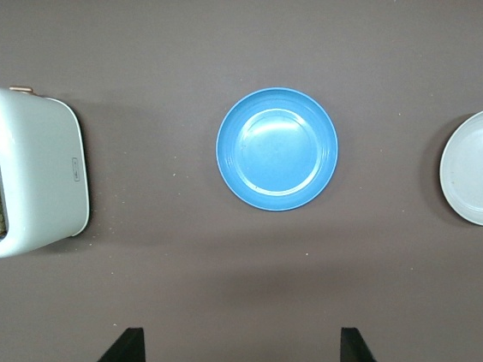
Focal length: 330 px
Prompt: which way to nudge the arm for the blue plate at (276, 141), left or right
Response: Right.

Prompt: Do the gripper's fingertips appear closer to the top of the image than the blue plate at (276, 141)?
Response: No.

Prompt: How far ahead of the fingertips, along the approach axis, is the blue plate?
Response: 40.6 cm.

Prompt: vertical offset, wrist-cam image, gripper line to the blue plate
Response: Up by 14.0 cm.

